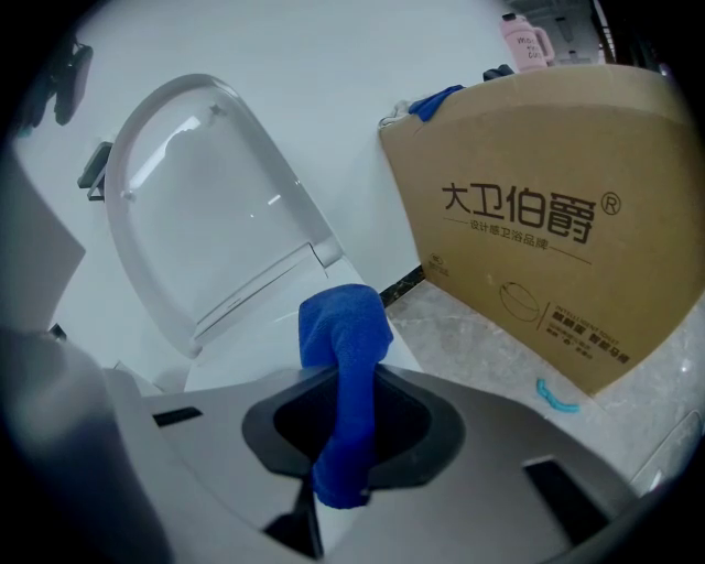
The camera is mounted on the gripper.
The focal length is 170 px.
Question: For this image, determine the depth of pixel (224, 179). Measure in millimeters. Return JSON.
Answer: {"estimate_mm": 216}

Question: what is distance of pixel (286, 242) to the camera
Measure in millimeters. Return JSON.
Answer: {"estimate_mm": 279}

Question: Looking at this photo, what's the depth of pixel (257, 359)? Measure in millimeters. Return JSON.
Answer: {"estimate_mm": 192}

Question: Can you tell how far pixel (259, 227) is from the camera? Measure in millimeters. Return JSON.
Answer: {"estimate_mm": 259}

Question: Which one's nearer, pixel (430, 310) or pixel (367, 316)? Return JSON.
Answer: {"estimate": "pixel (367, 316)"}

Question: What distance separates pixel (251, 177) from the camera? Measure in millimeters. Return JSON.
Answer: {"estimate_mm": 229}

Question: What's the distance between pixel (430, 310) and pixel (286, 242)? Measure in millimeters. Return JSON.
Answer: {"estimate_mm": 591}

